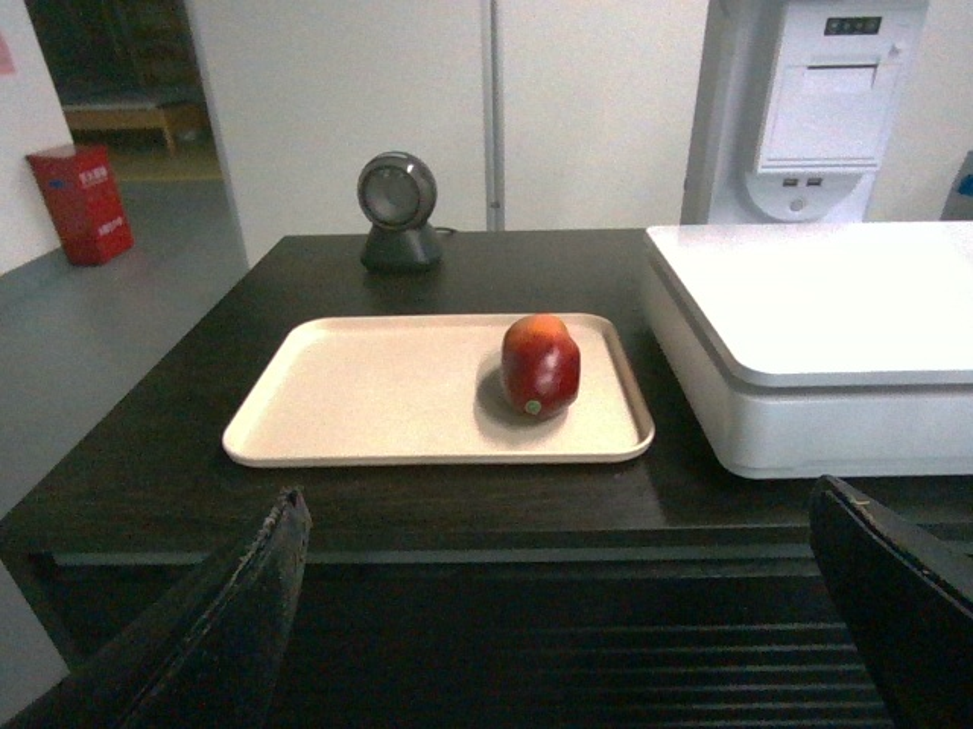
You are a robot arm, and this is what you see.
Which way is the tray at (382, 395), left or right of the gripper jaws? left
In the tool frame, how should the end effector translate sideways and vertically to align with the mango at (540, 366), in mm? right 20 millimeters, down 141 millimeters
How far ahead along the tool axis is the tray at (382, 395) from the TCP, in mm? 338 millimeters
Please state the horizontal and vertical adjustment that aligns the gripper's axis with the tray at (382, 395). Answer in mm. left 102 millimeters, down 191 millimeters
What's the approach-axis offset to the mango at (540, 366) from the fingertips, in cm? 29.6 centimeters
